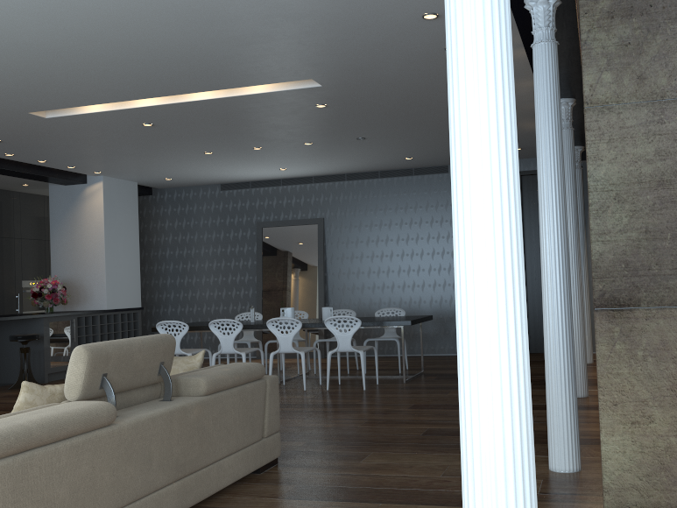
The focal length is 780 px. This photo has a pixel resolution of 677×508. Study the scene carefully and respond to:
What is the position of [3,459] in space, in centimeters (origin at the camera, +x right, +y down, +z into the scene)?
(-122, 75, 289)

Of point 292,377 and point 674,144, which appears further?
point 292,377

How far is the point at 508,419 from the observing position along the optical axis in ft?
5.94

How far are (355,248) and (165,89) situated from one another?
6.03 metres

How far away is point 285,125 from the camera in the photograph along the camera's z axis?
29.0 ft

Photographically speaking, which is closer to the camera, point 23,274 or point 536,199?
point 536,199

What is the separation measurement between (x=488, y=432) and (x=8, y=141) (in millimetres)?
8702

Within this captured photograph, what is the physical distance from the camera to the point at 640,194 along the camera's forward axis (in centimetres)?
372

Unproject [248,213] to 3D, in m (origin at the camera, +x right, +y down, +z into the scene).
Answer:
(-1.53, -0.69, 13.32)

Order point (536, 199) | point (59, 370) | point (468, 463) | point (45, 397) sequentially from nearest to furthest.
point (468, 463) → point (45, 397) → point (59, 370) → point (536, 199)

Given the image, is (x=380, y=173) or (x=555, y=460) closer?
(x=555, y=460)

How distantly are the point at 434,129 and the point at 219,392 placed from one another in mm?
5663

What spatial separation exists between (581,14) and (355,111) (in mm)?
4524

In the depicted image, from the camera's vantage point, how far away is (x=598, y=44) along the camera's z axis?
12.5 feet

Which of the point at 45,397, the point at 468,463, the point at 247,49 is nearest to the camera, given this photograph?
the point at 468,463

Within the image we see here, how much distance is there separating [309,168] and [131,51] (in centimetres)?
626

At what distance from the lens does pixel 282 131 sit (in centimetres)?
918

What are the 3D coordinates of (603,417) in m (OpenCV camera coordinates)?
(1.30, 0.80, 3.75)

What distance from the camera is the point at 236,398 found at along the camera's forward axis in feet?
15.2

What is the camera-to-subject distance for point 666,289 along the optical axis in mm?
3675

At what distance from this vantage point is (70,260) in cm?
1228

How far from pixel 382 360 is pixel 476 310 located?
1007cm

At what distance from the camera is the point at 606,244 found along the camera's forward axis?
3.77m
